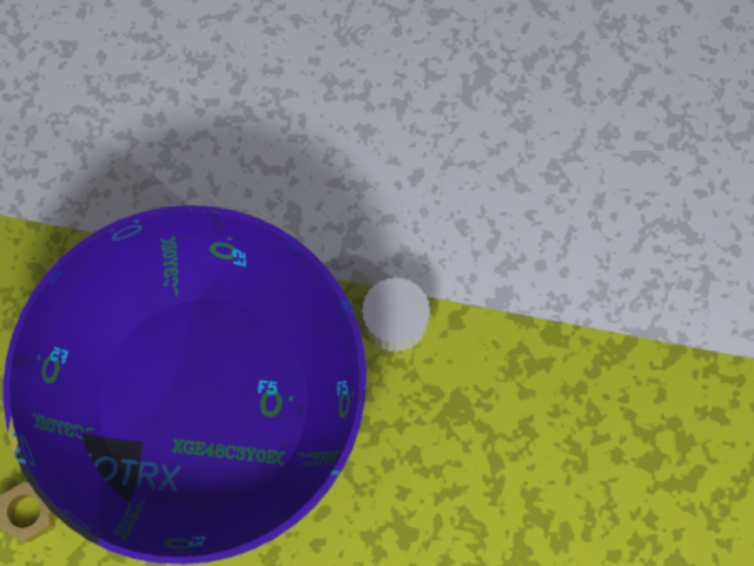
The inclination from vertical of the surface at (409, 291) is 90°.
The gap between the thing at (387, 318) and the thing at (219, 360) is 2 cm.
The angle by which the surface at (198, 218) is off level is 86°.
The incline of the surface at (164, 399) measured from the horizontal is 0°.
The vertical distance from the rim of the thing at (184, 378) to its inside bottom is 7 cm.
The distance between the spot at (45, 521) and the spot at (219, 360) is 12 cm.
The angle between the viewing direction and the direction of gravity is 15°.
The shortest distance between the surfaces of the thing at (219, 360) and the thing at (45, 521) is 2 cm.
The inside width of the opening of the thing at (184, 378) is 16 cm.
